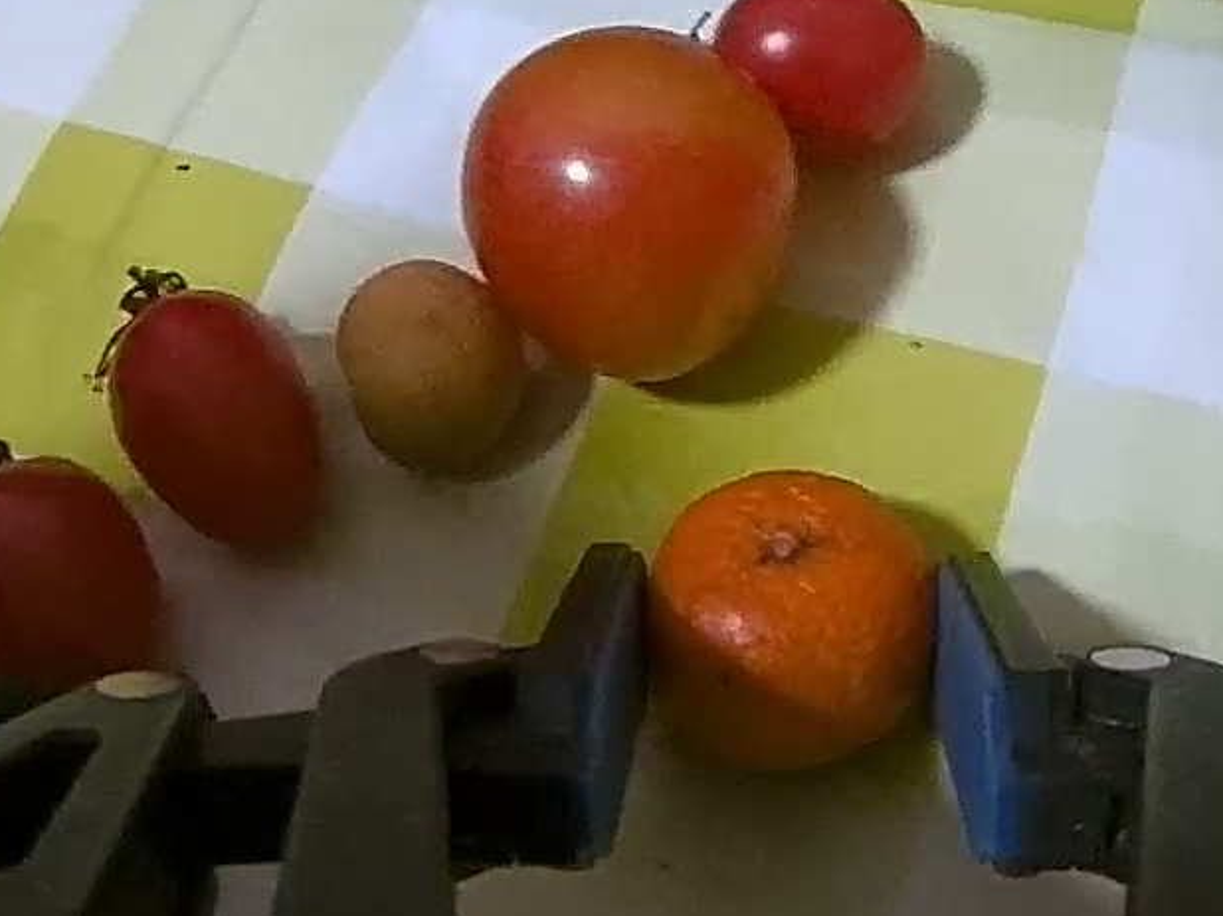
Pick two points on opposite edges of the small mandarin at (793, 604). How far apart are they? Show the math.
Actual size ≈ 3.0 cm
Opposite edges: (793, 469), (793, 772)
Size in the image = 772 - 469 = 303 px
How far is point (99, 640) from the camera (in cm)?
16.2
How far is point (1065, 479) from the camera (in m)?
0.18
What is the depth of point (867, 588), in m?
0.14
